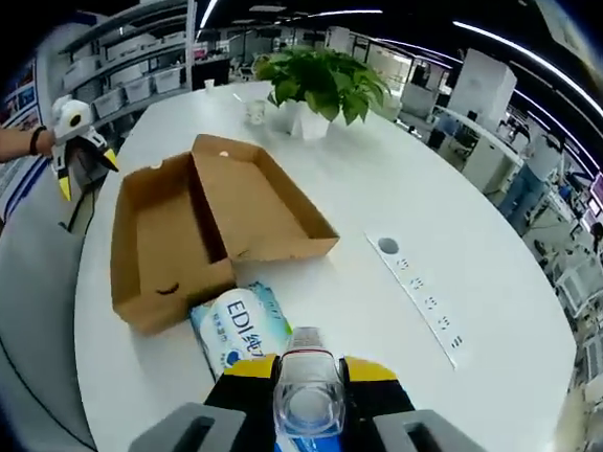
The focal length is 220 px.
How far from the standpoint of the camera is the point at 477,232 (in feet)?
1.497

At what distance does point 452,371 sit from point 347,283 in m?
0.228

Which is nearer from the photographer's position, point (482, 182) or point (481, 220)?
point (481, 220)

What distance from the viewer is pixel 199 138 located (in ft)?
1.240

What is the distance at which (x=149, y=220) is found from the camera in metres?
0.361

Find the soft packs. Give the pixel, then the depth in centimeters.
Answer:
(239, 329), 19.3 centimeters

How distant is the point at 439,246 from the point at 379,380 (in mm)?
416

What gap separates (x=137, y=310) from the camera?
183 mm

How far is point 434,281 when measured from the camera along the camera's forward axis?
333 mm

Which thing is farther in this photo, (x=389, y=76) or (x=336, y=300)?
(x=389, y=76)

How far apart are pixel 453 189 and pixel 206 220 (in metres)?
0.702

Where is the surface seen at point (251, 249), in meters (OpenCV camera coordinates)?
(-0.051, 0.023, 0.220)

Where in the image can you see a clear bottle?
(308,391)

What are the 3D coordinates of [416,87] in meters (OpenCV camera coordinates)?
(1.771, -2.299, 2.684)

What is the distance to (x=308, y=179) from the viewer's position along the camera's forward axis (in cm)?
49.5

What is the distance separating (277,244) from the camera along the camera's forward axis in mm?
239

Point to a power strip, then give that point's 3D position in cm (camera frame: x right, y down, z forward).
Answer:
[420,292], at (19.8, 10.6, 31.7)

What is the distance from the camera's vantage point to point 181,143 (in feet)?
1.962

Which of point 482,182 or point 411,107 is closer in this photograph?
point 482,182

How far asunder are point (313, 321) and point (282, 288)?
65 mm
